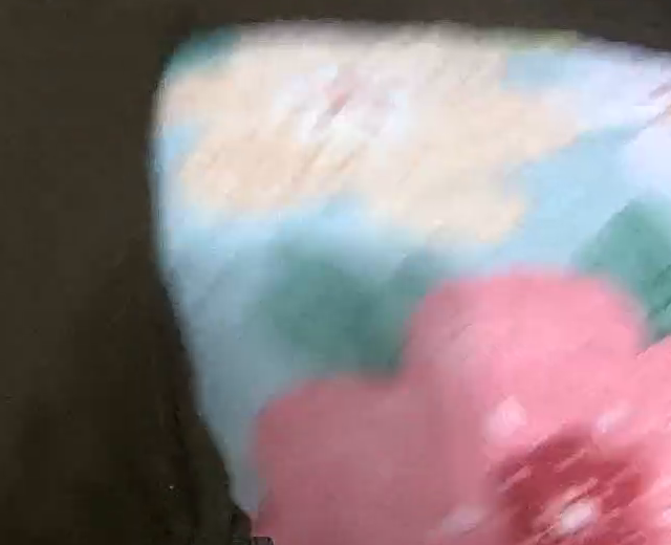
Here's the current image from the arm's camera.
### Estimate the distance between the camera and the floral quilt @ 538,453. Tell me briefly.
The camera is 210 mm from the floral quilt @ 538,453.

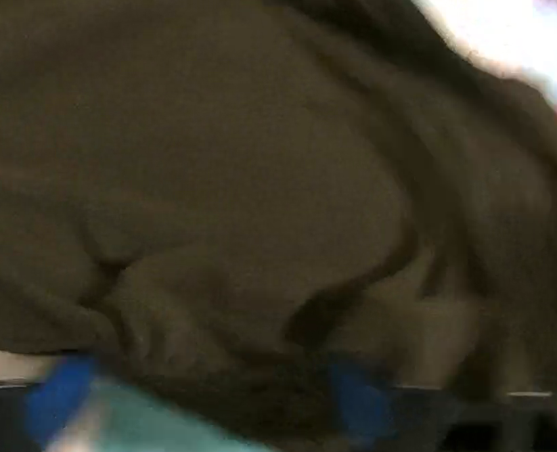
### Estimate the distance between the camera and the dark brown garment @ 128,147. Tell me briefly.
The camera is 205 mm from the dark brown garment @ 128,147.

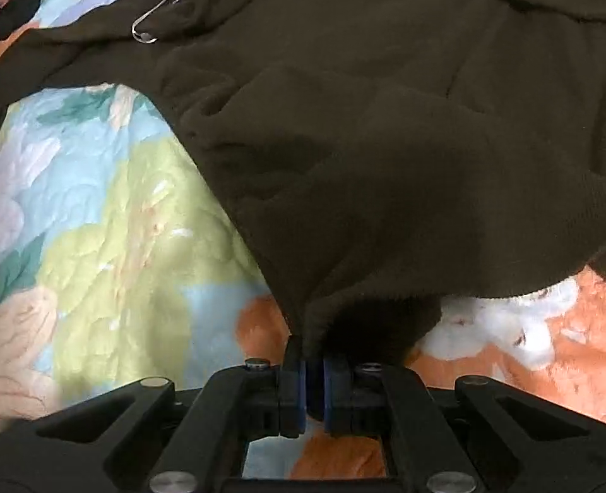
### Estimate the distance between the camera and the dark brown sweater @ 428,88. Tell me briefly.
The camera is 203 mm from the dark brown sweater @ 428,88.

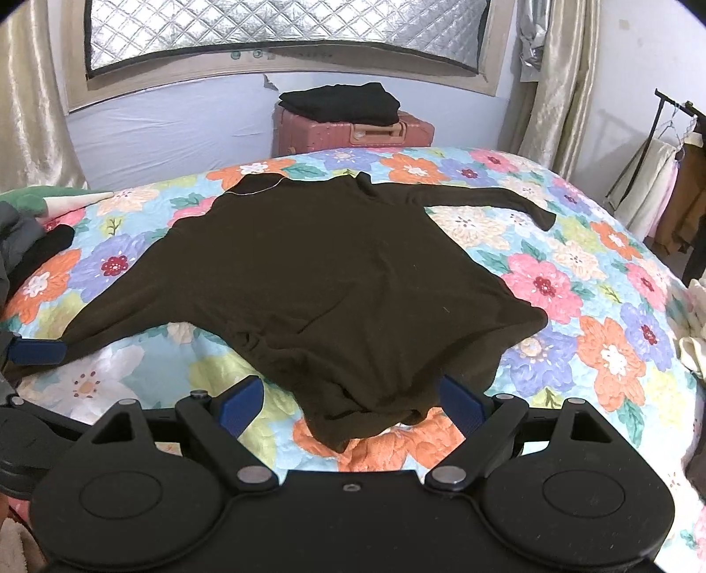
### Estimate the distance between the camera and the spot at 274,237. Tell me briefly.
The camera is 478 mm from the spot at 274,237.

